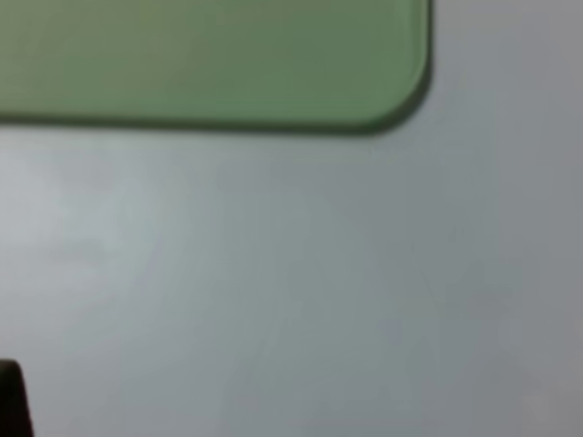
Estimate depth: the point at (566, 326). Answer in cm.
27.8 cm.
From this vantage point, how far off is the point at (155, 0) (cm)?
30.7 cm.
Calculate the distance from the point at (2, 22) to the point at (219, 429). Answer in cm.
19.1 cm.
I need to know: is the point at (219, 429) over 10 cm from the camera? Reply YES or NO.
YES.
